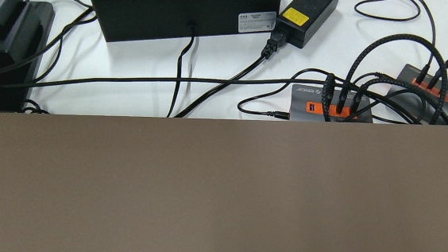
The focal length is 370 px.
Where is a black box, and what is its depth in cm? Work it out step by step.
Position in the image: (135, 8)
Opposite edges: (95, 9), (278, 9)
Apparent span = 278 − 95 = 183 px
Actual span ≈ 22.1 cm
Distance from the camera = focal length × actual span ÷ apparent span = 370 × 22.1 ÷ 183 = 44.7 cm
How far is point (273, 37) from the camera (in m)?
0.476
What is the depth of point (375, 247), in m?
0.302
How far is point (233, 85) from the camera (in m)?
0.453
